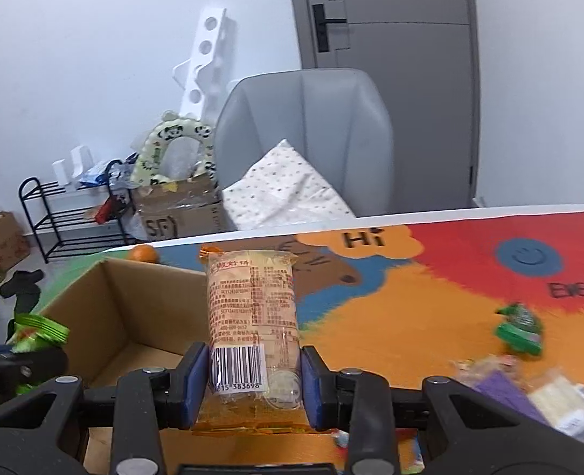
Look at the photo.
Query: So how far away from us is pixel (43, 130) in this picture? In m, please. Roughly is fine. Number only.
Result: 1.91
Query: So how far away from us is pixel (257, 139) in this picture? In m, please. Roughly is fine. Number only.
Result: 1.08
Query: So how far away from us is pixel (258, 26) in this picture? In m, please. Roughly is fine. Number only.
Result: 1.70
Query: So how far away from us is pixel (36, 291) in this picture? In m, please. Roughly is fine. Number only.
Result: 1.80
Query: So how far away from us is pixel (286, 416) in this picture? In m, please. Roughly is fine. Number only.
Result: 0.13
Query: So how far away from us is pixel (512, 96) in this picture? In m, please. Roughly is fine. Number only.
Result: 1.45
